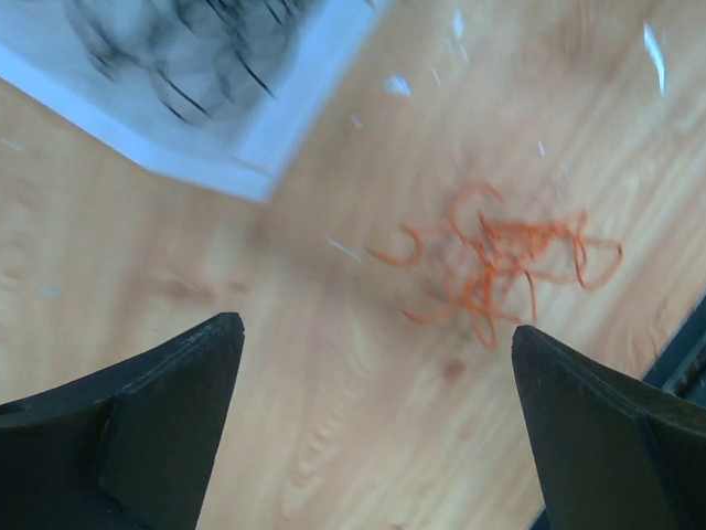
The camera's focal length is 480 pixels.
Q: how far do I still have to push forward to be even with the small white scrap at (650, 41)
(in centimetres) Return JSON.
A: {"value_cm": 17.2}
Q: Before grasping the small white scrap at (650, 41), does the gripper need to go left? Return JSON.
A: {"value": false}
